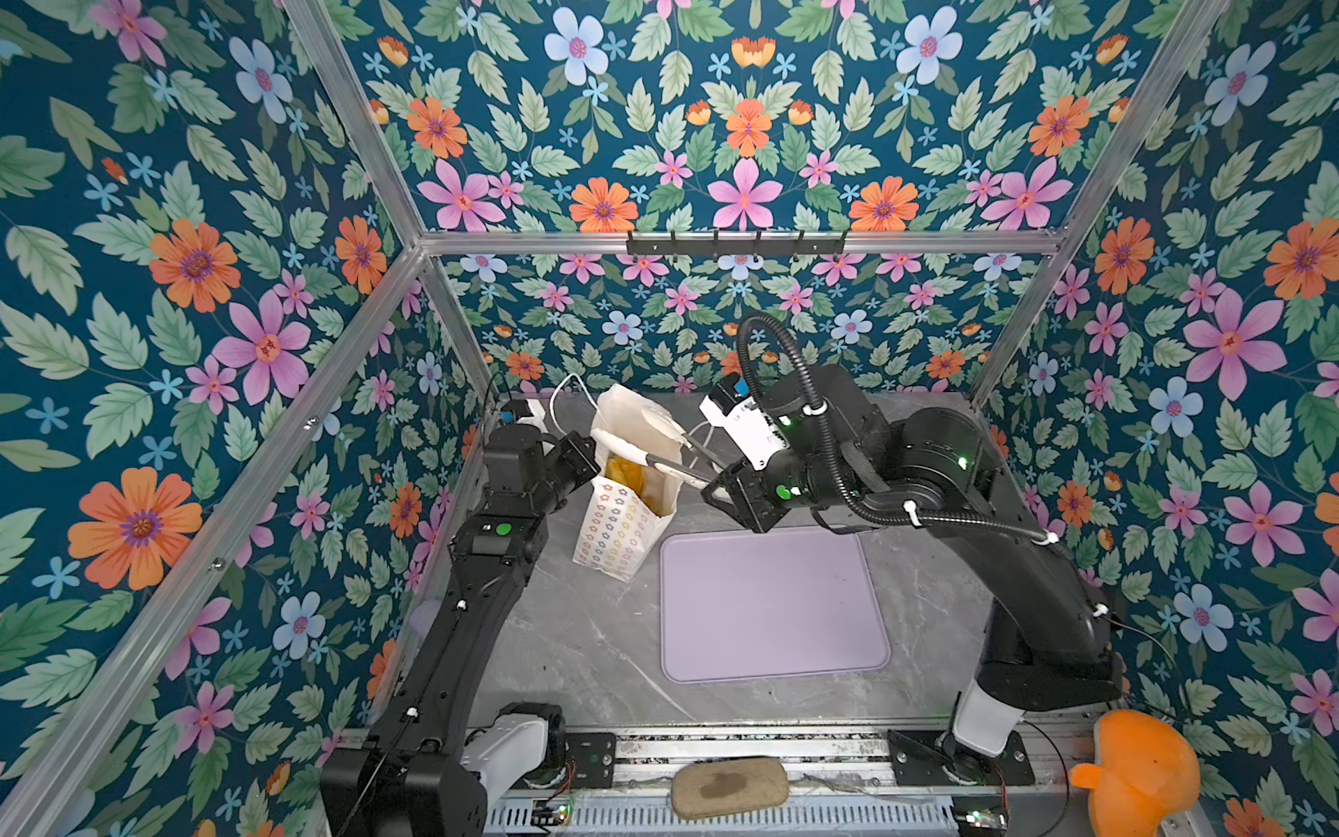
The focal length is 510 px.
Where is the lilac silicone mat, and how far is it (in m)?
(766, 602), 0.908 m
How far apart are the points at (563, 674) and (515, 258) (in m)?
0.767
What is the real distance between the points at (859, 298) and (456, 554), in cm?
89.4
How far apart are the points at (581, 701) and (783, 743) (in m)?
0.325
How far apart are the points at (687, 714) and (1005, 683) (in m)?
0.500
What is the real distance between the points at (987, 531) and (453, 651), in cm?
45.4
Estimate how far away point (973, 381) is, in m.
1.239
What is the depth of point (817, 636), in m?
0.869
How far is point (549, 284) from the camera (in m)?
1.036
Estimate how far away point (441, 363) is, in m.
1.078
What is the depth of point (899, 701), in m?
0.814
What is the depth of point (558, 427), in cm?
73.4
